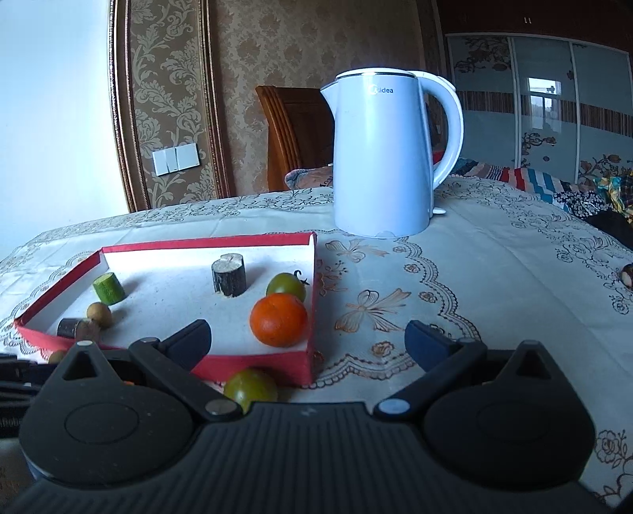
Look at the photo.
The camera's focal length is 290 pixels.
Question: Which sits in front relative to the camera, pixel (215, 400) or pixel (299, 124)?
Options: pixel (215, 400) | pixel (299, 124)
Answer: pixel (215, 400)

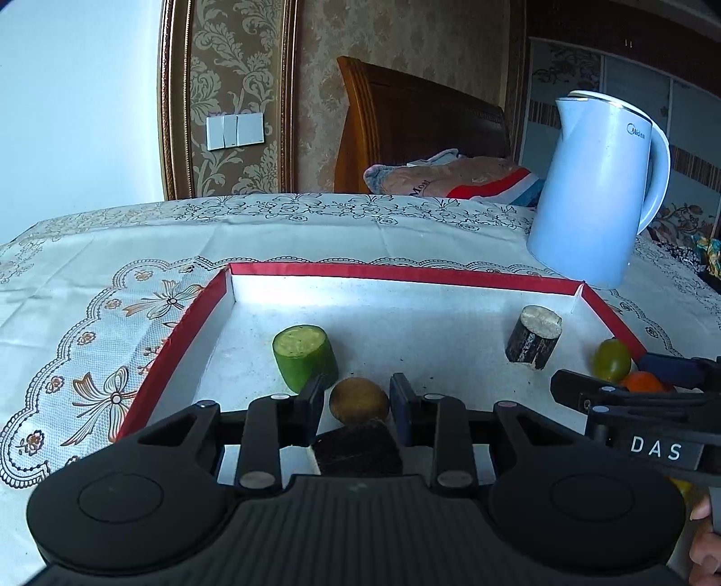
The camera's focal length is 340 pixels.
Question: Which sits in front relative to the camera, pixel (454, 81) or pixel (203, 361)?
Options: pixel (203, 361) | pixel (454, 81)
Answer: pixel (203, 361)

